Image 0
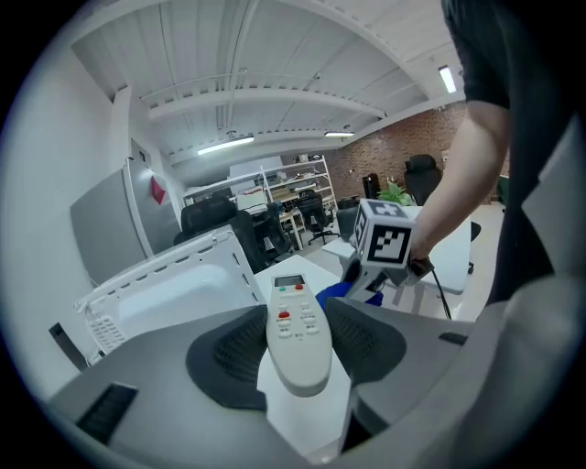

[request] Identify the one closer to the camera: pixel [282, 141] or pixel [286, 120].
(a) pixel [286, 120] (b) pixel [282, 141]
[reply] (a)
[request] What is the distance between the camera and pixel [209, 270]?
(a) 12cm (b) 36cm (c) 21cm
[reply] (c)
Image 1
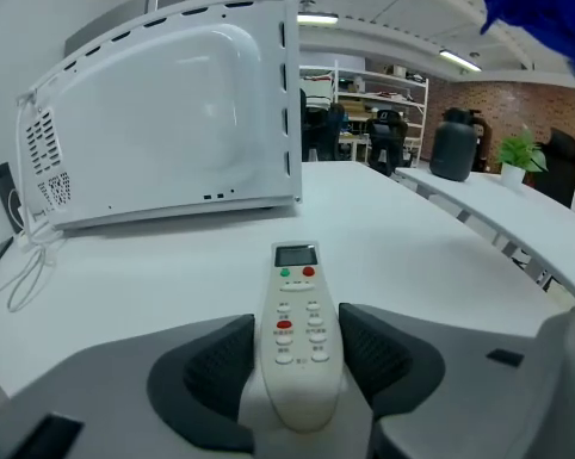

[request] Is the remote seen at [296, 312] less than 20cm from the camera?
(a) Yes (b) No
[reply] (a)
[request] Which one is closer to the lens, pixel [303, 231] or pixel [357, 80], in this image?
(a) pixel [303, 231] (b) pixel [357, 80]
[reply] (a)
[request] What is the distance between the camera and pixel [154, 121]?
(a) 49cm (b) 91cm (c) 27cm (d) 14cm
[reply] (d)
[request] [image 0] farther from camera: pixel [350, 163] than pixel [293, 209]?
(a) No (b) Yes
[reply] (b)
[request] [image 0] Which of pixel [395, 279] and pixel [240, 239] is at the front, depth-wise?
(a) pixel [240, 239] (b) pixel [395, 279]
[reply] (b)
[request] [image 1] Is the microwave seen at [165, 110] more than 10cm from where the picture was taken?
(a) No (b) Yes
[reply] (b)
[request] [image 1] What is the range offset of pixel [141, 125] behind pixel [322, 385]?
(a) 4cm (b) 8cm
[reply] (b)
